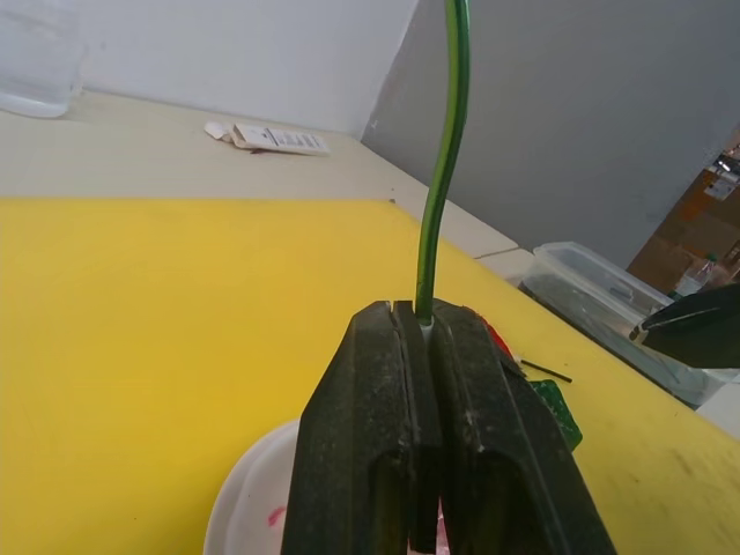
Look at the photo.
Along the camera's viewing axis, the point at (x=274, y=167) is 0.53 meters out.
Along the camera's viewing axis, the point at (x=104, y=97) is 0.49 meters out.
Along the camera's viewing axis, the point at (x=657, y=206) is 0.83 meters out.
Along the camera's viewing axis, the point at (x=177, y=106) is 0.57 meters out.
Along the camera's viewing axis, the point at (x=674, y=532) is 0.22 meters out.
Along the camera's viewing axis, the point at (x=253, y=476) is 0.15 meters out.
